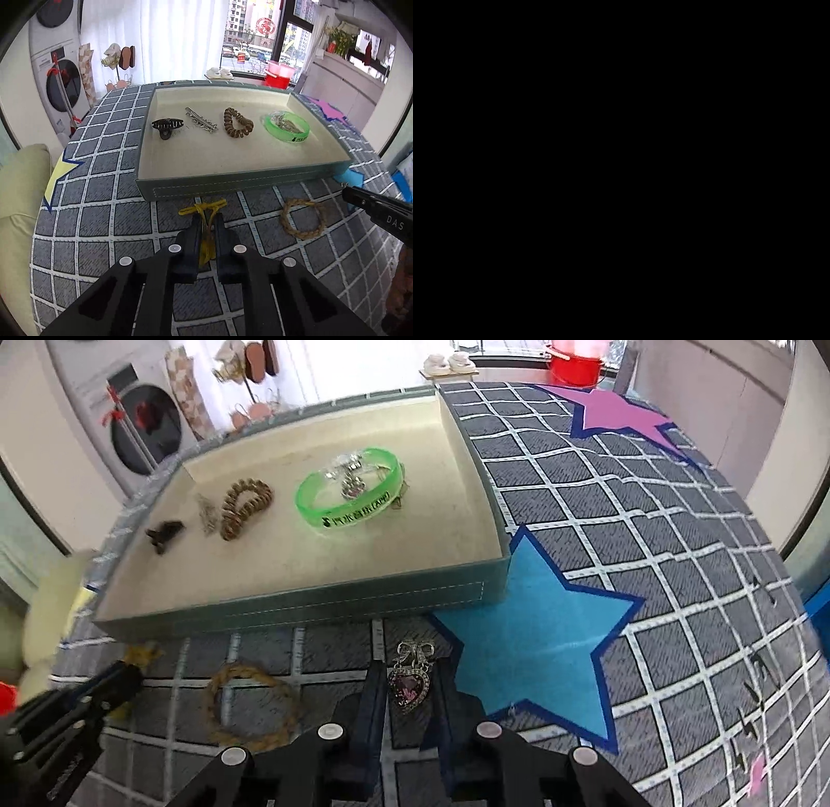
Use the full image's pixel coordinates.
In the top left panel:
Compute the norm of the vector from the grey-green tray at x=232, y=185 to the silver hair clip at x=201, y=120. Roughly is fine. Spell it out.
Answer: twelve centimetres
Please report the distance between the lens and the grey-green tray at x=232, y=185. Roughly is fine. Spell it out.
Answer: fourteen centimetres
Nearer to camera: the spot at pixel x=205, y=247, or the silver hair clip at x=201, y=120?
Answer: the spot at pixel x=205, y=247
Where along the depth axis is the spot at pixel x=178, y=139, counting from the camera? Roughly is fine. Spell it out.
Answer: twenty centimetres
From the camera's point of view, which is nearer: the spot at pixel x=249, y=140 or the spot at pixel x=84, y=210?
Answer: the spot at pixel x=84, y=210
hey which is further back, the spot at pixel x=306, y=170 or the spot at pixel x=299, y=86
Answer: the spot at pixel x=299, y=86
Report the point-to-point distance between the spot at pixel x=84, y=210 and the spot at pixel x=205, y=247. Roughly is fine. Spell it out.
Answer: thirteen centimetres
